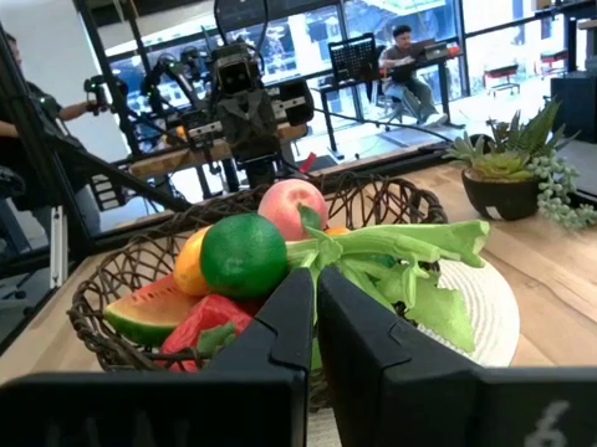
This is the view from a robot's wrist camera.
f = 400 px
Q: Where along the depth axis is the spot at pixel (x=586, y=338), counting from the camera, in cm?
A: 31.9 cm.
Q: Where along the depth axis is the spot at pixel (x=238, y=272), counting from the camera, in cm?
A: 30.1 cm.
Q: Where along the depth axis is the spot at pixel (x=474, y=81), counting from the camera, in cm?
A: 426.6 cm.
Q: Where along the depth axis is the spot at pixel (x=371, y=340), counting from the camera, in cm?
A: 6.7 cm.
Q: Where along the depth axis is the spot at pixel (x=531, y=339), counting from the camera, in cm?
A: 33.0 cm.
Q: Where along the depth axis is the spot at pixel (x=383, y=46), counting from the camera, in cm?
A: 407.4 cm.
